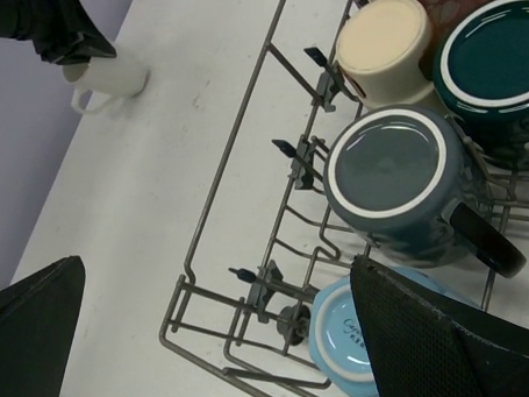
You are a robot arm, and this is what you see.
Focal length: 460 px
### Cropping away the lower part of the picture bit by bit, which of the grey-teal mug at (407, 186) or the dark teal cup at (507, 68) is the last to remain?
The dark teal cup.

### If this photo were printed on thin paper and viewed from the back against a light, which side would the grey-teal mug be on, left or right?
Left.

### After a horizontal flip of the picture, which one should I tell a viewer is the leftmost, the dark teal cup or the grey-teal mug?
The dark teal cup.

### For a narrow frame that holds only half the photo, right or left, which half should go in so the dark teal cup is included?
Right.

